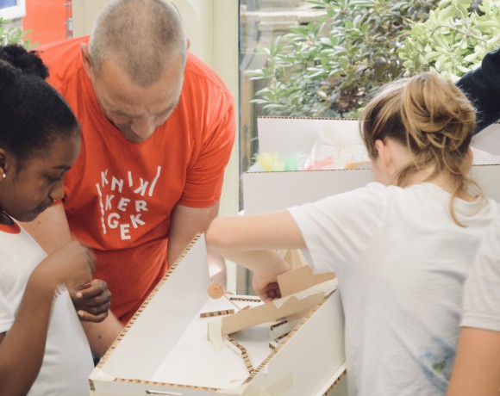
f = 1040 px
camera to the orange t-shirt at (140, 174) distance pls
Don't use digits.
Two hundred twelve centimetres.
